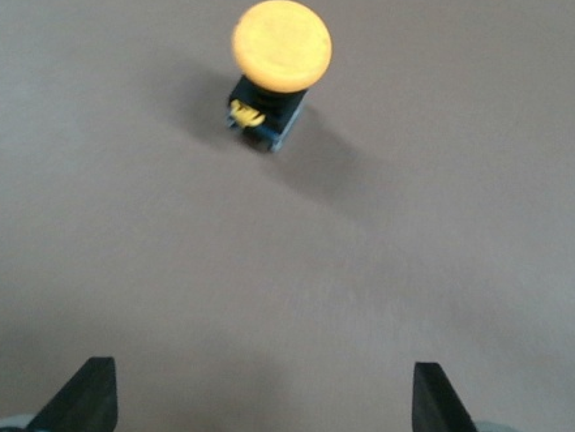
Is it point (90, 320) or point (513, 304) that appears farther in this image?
point (513, 304)

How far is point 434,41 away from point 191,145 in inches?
5.90

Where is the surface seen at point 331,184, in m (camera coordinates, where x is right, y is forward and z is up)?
(0.023, 0.259, 0.016)

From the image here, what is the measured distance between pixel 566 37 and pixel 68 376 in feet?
1.066

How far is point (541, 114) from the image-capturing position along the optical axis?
281 mm

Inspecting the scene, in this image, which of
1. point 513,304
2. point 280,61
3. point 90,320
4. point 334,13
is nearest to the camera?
point 280,61

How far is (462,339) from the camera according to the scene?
0.251 meters

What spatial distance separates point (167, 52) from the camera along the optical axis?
0.262 m

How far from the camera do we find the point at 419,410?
0.145m

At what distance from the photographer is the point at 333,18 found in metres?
0.278

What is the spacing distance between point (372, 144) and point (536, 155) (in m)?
0.094

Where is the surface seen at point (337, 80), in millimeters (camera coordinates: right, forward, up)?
(27, 271, 73)

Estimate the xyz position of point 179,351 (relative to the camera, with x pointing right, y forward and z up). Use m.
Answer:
(-0.050, 0.234, -0.062)

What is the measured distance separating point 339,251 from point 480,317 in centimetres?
7.9

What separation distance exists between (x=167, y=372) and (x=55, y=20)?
0.610 feet

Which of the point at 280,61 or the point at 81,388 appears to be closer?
the point at 81,388

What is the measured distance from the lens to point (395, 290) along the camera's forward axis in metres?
0.252

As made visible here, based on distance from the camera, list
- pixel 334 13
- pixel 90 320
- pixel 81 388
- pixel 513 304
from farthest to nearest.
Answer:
1. pixel 334 13
2. pixel 513 304
3. pixel 90 320
4. pixel 81 388

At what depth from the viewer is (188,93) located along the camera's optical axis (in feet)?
0.851

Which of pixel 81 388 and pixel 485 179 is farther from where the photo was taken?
pixel 485 179

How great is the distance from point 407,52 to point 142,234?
0.173m

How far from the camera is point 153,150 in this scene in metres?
0.251

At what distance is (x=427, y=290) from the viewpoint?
0.832 feet
